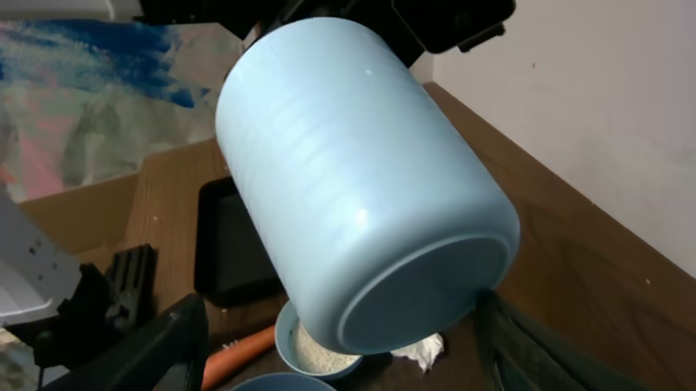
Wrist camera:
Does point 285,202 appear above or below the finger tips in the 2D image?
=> above
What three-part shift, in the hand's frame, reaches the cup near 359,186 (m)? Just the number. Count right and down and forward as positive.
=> (0.003, -0.042, -0.004)
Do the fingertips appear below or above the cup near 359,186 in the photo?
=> below
